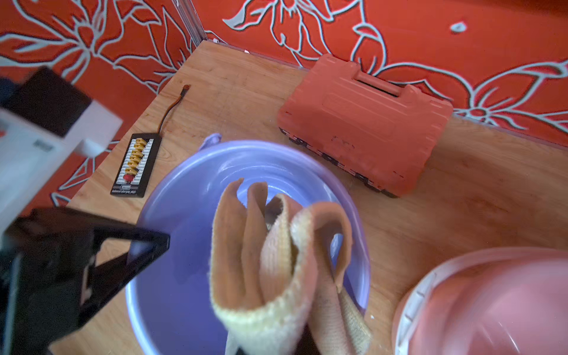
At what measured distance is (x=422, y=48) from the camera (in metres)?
0.362

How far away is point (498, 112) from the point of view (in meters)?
0.380

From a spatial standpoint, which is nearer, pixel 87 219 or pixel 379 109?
pixel 87 219

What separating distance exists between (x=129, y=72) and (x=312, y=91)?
0.467m

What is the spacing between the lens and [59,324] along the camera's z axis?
0.353ft

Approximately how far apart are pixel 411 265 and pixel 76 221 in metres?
0.406

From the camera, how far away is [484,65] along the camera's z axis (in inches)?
13.26

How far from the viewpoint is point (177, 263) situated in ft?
0.706

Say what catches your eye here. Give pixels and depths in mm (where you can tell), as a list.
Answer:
- red tool case (366, 123): 360 mm
- cloth (269, 261)

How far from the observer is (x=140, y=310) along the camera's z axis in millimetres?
170

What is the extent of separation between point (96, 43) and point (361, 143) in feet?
1.929

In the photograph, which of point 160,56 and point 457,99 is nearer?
point 457,99

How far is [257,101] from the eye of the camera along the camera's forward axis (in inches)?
19.31

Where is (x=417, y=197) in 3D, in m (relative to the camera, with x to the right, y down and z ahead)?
(0.250, 0.038, 0.356)

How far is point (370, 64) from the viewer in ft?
1.423

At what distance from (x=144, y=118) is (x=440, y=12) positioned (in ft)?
2.142

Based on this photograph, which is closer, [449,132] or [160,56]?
[449,132]

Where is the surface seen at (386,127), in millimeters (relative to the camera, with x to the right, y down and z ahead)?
(191, -77, 352)
